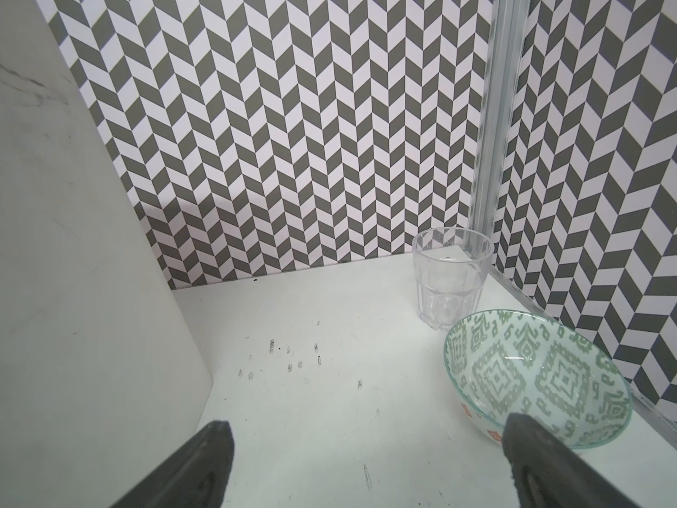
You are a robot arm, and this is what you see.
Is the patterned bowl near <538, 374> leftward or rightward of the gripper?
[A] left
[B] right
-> B
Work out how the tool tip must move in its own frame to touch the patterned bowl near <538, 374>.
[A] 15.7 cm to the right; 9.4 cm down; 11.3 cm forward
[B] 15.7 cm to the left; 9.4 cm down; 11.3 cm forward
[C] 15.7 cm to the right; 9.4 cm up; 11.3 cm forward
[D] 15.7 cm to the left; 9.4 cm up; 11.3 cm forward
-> A
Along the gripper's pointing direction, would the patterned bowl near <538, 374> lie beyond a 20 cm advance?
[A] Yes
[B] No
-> B
